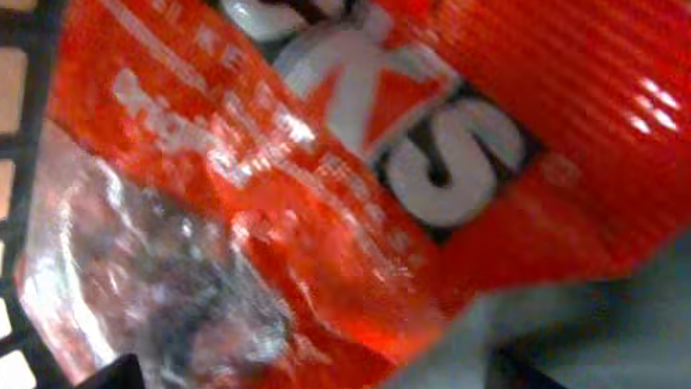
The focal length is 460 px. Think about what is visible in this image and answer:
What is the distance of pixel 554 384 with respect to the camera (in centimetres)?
7.6

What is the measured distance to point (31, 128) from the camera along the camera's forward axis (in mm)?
123

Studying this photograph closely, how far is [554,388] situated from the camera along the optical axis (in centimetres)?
7.5

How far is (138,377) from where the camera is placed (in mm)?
88

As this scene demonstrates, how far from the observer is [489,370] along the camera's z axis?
9.3 centimetres

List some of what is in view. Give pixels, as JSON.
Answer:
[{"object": "red packet", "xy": [360, 173]}]

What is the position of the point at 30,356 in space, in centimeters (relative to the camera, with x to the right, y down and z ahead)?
(-12.6, 6.4, 16.9)

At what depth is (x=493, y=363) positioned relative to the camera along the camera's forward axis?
0.301ft

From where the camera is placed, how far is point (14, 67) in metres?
0.108

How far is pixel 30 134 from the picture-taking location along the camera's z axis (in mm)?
124

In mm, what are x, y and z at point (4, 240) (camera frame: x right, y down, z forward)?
(-114, 15, 144)
